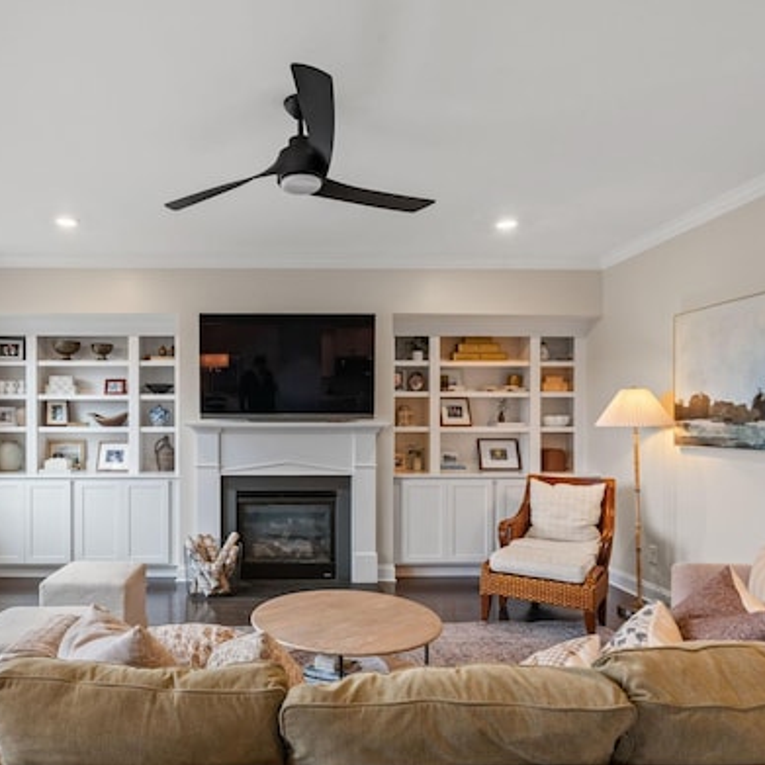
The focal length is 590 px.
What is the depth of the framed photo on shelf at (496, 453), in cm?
508.2
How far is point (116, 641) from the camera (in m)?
1.427
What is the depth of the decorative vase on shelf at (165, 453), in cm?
494.1
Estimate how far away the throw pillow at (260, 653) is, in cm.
143.5
